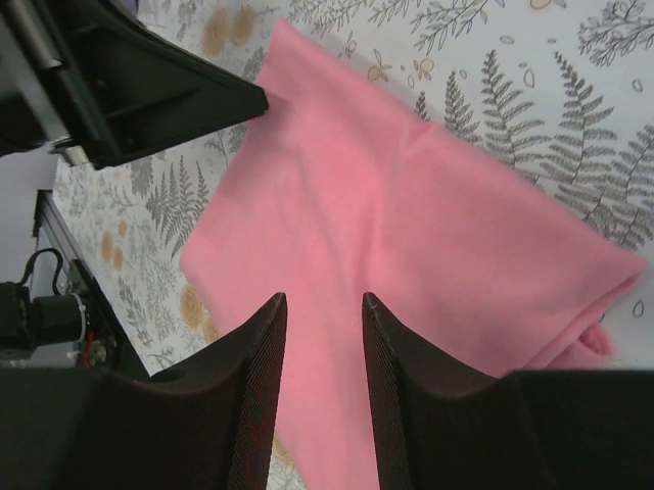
Question: What's the camera depth reading for the spot at (450,114) in m? Format: JSON
Answer: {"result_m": 0.199}

Question: Find the depth of the spot at (457,135). (in m) Format: JSON
Answer: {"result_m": 0.196}

Question: Which is further into the scene, the spot at (514,380) or the spot at (565,60)? Format: JSON
Answer: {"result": "spot at (565,60)"}

Question: Check if the spot at (296,127) is closer to camera than the spot at (398,178). Format: JSON
Answer: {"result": false}

Question: What's the camera's distance to the spot at (520,250) in m? Format: JSON
Answer: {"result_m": 0.163}

Question: What is the distance between the spot at (398,178) and the spot at (296,127), measured point to point in m? Format: JSON
Answer: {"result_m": 0.079}

